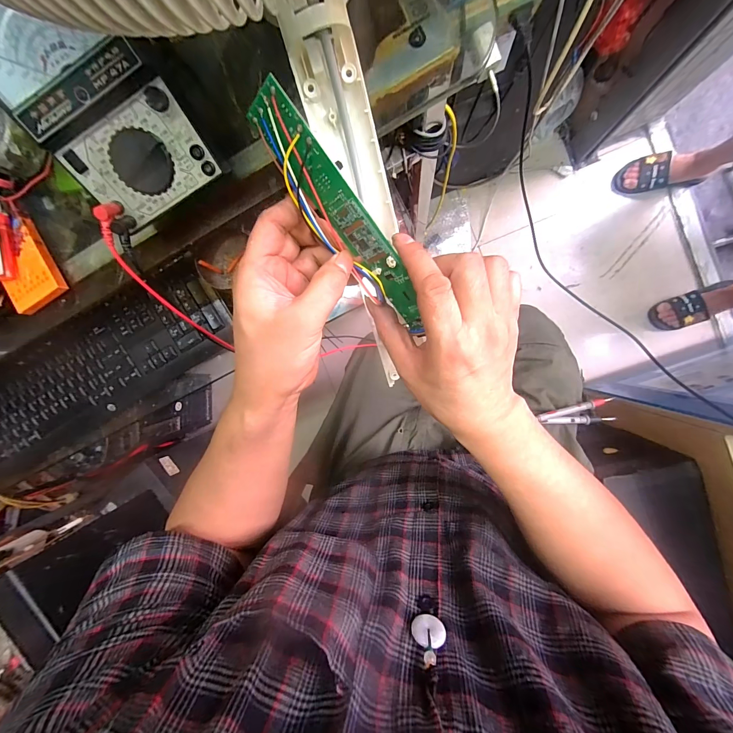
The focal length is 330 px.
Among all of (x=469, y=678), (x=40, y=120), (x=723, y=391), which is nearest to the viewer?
(x=469, y=678)

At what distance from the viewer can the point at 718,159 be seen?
930 millimetres

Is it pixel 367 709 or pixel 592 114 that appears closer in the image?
pixel 367 709

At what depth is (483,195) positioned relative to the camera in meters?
1.102

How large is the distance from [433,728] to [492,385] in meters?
0.202

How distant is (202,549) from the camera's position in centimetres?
28.5

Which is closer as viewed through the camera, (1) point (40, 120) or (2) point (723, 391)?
(1) point (40, 120)

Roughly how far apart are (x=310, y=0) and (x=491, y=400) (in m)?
0.290

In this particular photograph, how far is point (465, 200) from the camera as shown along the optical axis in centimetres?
109.8

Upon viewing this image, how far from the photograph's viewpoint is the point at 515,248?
3.596 ft

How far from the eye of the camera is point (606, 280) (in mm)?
1105

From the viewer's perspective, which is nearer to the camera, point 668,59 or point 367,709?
point 367,709

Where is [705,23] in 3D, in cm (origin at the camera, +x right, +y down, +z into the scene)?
(62.0, -62.8, 59.9)

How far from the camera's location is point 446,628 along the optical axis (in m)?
0.244

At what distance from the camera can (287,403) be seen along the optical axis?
261 mm

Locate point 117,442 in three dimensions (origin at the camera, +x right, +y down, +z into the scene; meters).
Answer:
(-0.619, 0.189, 0.813)

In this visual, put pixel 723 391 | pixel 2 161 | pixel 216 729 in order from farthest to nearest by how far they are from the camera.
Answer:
pixel 723 391 > pixel 2 161 > pixel 216 729

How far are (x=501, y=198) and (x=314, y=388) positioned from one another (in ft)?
2.863

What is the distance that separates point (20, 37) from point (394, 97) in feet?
0.905

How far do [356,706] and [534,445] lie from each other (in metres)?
0.210

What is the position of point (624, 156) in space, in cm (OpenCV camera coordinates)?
(84.2, -68.6, 106.8)

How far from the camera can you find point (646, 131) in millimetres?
1046

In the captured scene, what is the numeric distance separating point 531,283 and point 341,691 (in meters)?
1.189
